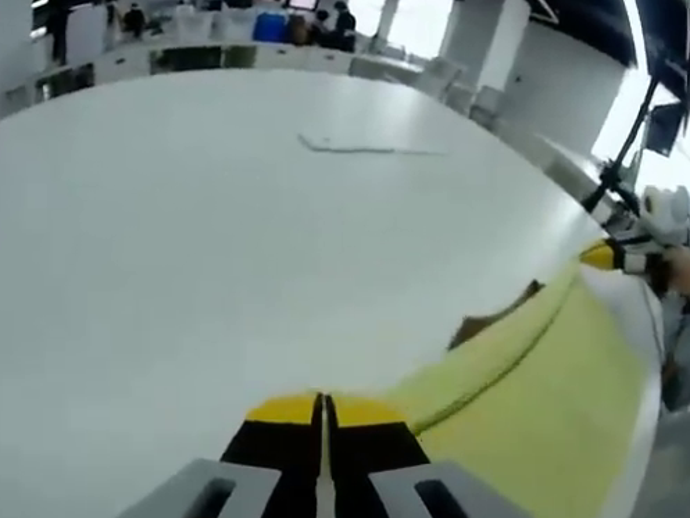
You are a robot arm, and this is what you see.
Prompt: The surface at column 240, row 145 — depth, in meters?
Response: 0.328

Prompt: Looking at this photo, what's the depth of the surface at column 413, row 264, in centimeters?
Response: 24.4

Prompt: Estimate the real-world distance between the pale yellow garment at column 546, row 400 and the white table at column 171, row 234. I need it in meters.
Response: 0.320

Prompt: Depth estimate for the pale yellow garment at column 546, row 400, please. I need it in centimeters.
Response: 16.8

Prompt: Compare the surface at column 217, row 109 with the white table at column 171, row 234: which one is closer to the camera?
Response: white table at column 171, row 234

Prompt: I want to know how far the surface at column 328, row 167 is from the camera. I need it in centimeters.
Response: 33.2

